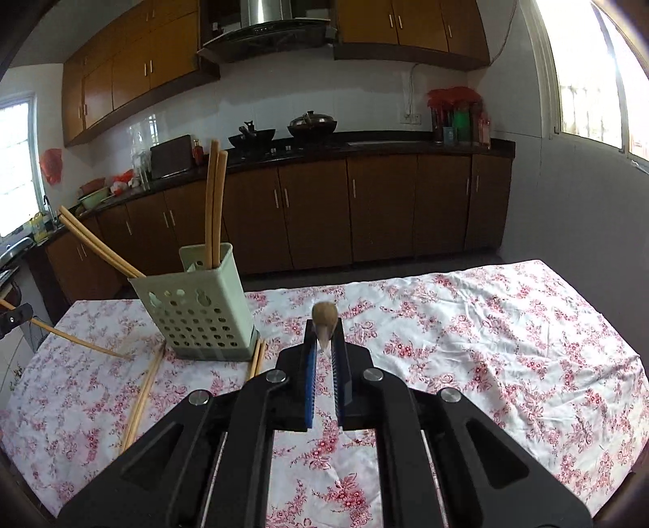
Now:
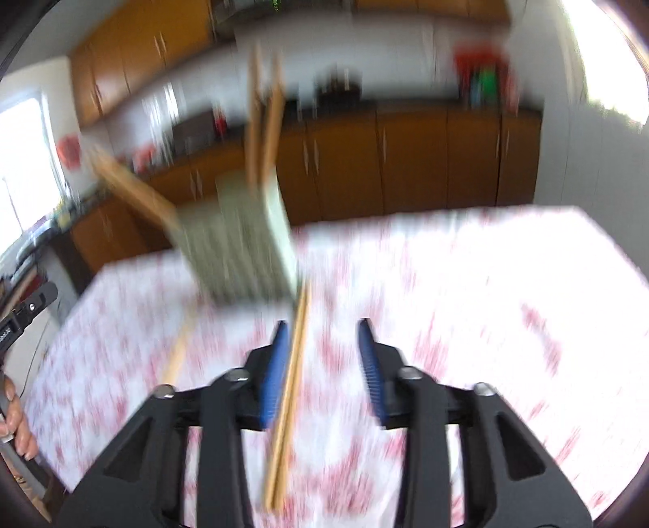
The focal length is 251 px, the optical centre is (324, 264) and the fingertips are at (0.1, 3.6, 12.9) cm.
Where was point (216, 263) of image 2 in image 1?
[177, 319]
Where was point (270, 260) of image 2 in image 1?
[226, 324]
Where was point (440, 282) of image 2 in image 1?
[391, 339]
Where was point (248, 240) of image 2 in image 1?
[205, 305]
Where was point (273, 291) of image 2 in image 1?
[230, 349]
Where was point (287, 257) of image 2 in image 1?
[241, 322]
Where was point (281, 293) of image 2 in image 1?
[236, 351]
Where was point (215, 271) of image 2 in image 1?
[176, 326]
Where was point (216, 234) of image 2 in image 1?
[176, 293]
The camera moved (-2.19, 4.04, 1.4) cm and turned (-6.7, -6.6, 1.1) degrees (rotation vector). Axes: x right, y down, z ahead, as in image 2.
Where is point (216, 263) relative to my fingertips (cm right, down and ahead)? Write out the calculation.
Match in image 1: (177, 319)
Lens distortion: too large to triangulate
Depth ≈ 26.6 cm
Right of the camera ≈ -12.2 cm
Down from the camera ≈ -0.1 cm
Offset = (right, down, depth) − fingertips = (-12.2, -0.1, 26.6) − (0.1, 3.6, 12.9) = (-12.3, -3.7, 13.7) cm
Is that point where the fingertips would close? no
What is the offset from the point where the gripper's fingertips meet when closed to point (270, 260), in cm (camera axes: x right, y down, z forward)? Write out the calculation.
Match in image 1: (226, 324)
Lens distortion: too large to triangulate
Depth ≈ 26.2 cm
Right of the camera = (x − centre x) × depth / focal length = (270 − 324) × 26.2 / 251 = -5.6 cm
Down from the camera = (y − centre y) × depth / focal length = (260 − 264) × 26.2 / 251 = -0.4 cm
Offset = (right, down, depth) − fingertips = (-5.6, -0.4, 26.2) − (0.1, 3.6, 12.9) = (-5.7, -4.0, 13.3) cm
Is that point where the fingertips would close? no
